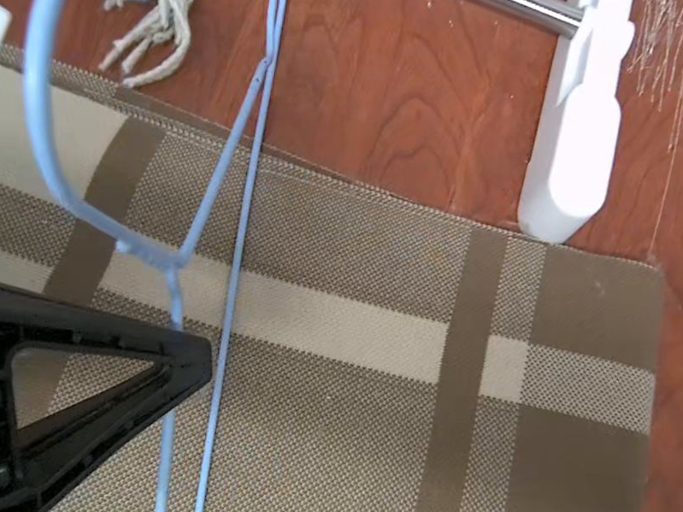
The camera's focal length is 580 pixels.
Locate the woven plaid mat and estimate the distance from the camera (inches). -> 540,461, 12 inches
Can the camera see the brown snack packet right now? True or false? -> false
